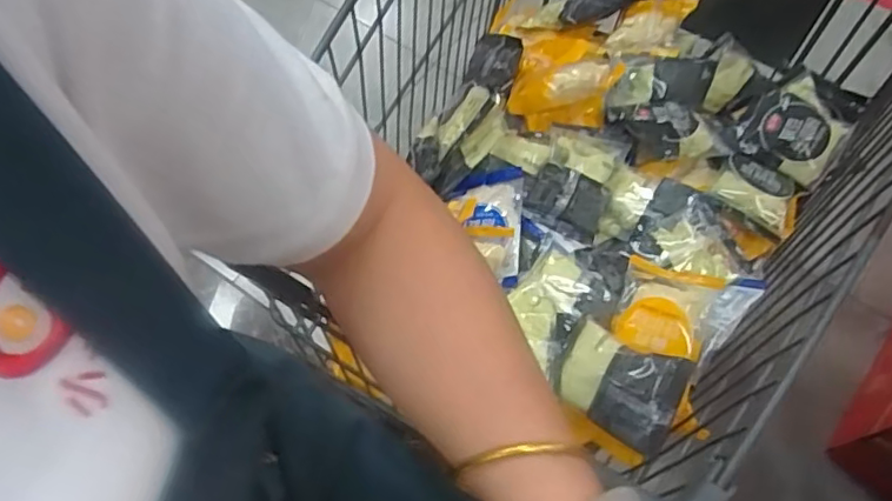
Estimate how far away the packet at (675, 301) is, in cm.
53.0
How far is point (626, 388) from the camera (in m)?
0.487
